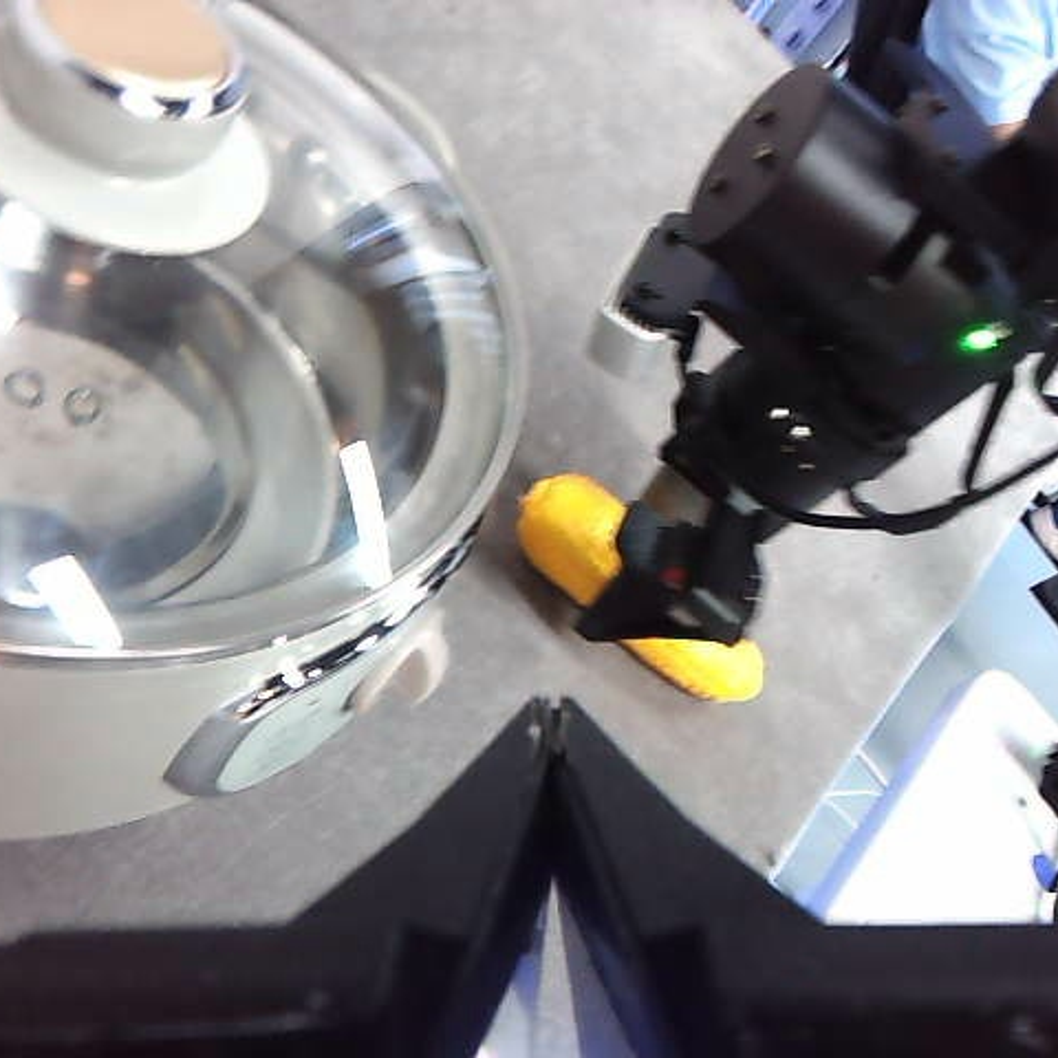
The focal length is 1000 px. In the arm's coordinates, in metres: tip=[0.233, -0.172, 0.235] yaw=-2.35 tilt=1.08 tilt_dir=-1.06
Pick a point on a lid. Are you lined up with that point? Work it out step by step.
Lid: pixel (159, 422)
Going straight down, the gripper lands at: (190, 1044)
Offset right in the image ≈ -0.059 m
Offset up in the image ≈ 0.188 m
Image right, in the arm's axes = (cos(yaw), sin(yaw)) = (cos(-2.35), sin(-2.35)) = (-0.703, -0.711)
Image up, in the arm's axes = (-sin(yaw), cos(yaw)) = (0.711, -0.703)
Move = offset right · image right + offset up · image up = -0.059 · (-0.703, -0.711) + 0.188 · (0.711, -0.703) = (0.175, -0.090) m
New position = tip + move = (0.233, -0.172) + (0.175, -0.090) = (0.408, -0.262) m
Length of the move = √(0.175² + (-0.090)²) = 0.197 m
Lined up (within 0.02 m)? 0.197 ≥ 0.02, so no
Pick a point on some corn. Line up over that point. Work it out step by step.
Corn: pixel (574, 541)
Going straight down, the gripper lands at: (190, 1044)
Offset right in the image ≈ 0.109 m
Offset up in the image ≈ 0.194 m
Image right, in the arm's axes = (cos(yaw), sin(yaw)) = (cos(-2.35), sin(-2.35)) = (-0.703, -0.711)
Image up, in the arm's axes = (-sin(yaw), cos(yaw)) = (0.711, -0.703)
Move = offset right · image right + offset up · image up = 0.109 · (-0.703, -0.711) + 0.194 · (0.711, -0.703) = (0.061, -0.214) m
New position = tip + move = (0.233, -0.172) + (0.061, -0.214) = (0.294, -0.386) m
Length of the move = √(0.061² + (-0.214)²) = 0.223 m
Lined up to begin with (within 0.02 m)? 0.223 ≥ 0.02, so no
